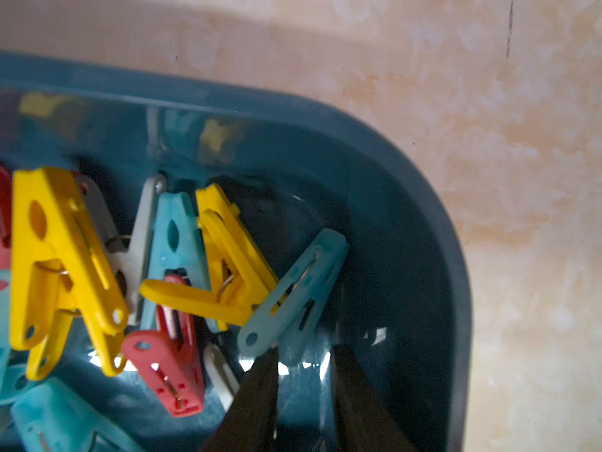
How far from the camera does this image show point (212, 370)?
10.9cm

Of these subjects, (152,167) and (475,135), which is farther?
(475,135)

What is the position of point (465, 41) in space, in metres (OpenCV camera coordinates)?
(0.083, -0.086, 0.126)

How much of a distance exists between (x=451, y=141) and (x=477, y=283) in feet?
0.238

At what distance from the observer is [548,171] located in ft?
0.456

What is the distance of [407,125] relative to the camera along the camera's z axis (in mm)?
125

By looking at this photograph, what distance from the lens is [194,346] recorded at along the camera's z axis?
0.350 ft

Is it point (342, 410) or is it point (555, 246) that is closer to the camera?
point (342, 410)

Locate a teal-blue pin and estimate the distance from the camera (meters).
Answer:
(294, 298), 0.098 meters

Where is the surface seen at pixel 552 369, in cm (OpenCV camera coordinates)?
(14.9, 7.9, 15.0)

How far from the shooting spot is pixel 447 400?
64 millimetres

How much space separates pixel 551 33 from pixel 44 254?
0.802 ft

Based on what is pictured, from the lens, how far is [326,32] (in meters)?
0.116

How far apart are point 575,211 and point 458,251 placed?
0.147 metres

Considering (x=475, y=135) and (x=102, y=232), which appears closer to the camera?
(x=102, y=232)

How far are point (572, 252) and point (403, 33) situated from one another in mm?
149

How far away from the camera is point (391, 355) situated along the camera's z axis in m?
0.087

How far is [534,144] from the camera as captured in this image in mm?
136
